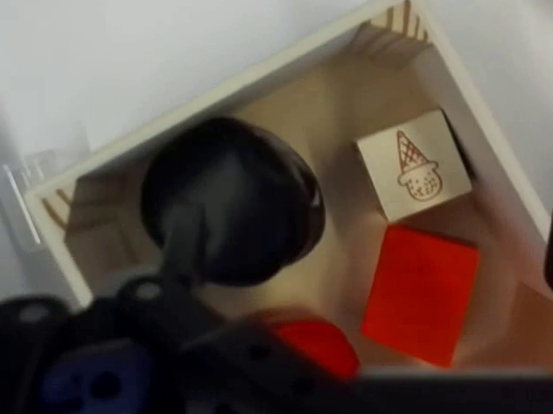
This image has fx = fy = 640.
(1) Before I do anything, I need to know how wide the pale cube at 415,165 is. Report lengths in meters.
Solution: Approximately 0.03 m
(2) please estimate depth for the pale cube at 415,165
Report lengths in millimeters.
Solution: Approximately 211 mm
